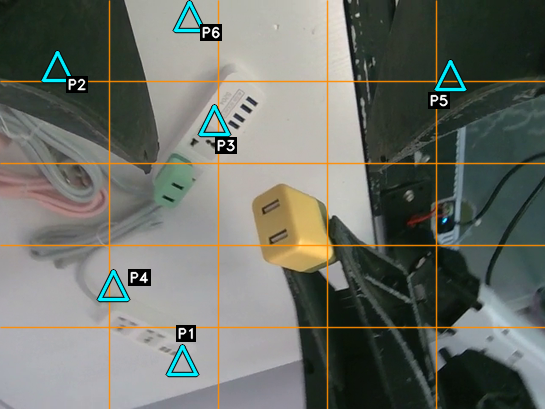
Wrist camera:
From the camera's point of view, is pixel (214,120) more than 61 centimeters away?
No.

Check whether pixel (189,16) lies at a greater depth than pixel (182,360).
No.

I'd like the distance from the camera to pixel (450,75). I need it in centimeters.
8.3 centimeters.

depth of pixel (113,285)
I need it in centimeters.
52.2 centimeters.

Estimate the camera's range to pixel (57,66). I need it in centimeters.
7.3 centimeters.

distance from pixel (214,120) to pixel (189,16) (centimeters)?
10.1 centimeters.

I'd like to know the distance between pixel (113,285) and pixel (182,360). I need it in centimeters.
21.9 centimeters.

